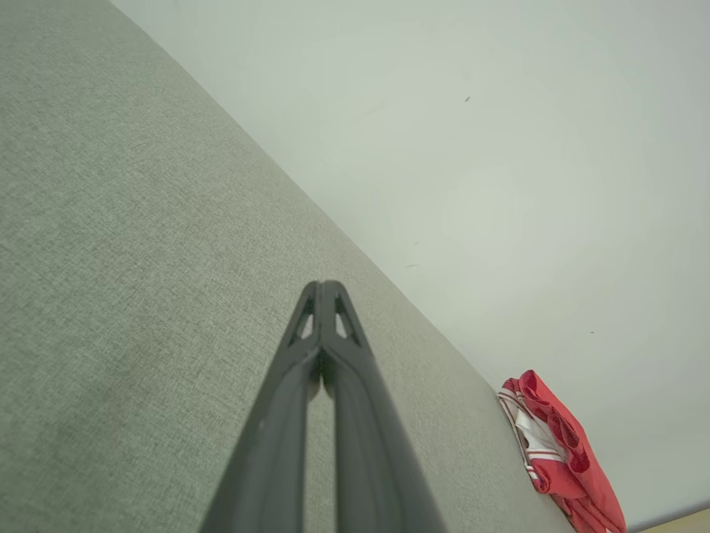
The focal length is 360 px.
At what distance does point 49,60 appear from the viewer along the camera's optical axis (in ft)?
0.618

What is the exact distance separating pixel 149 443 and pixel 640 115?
714 mm

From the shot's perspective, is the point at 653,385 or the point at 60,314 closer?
the point at 60,314

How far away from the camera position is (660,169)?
59.4 cm

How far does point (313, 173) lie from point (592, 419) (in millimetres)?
785

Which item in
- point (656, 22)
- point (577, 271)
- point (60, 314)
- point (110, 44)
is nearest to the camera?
point (60, 314)

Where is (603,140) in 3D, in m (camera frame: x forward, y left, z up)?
(0.568, -0.372, 0.190)

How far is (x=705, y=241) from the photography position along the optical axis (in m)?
0.652

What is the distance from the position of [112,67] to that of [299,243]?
7.57 inches

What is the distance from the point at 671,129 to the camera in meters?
0.563

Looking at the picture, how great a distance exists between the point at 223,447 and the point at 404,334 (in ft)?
0.815

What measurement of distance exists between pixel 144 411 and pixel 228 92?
19.59 inches

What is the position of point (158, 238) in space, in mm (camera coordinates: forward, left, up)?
(178, 103, 14)

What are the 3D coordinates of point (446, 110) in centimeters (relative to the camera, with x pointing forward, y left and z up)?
(53.4, -13.1, 22.7)

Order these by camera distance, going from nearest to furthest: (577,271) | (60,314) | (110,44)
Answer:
(60,314)
(110,44)
(577,271)

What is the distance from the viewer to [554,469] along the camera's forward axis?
1.463ft

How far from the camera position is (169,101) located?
27.3 centimetres

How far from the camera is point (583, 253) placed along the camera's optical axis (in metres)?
0.656

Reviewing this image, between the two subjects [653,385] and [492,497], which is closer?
[492,497]

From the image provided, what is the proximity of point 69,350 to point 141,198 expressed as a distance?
0.307 ft

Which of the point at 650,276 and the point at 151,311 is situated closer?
the point at 151,311

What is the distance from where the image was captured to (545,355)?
75.5cm

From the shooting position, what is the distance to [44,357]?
0.114m
